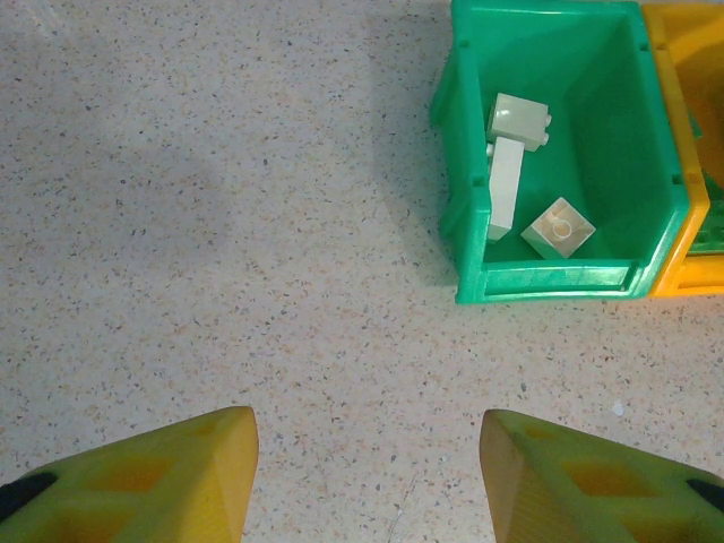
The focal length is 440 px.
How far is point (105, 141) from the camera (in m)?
0.313
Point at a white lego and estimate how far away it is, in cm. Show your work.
Pixel: (561, 229)
Edge pixels: (538, 252), (577, 213)
Apparent span = sqrt((577 - 538)^2 + (252 - 213)^2) = 55 px
Physical span ≈ 3.6 cm
Distance = focal length * physical span / apparent span = 440 * 3.6 / 55 = 28.8 cm
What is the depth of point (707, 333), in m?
0.301
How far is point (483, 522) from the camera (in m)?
0.261
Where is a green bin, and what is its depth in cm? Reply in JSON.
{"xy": [577, 57], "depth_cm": 30.7}
